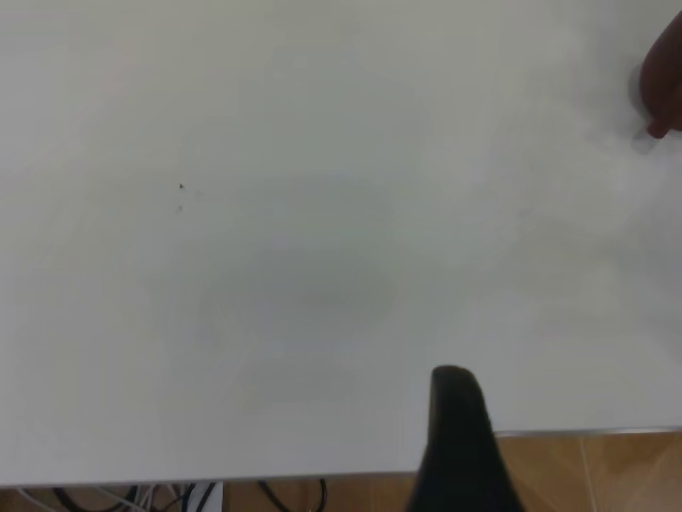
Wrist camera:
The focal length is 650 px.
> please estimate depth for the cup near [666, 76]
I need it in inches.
20.3 in.
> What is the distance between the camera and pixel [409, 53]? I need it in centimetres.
59.0 cm.
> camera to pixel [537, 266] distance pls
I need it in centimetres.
51.5 cm.
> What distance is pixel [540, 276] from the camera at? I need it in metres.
0.511 m.
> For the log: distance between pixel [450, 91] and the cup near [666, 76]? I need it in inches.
6.7 in.
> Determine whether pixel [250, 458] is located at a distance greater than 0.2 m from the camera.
Yes.
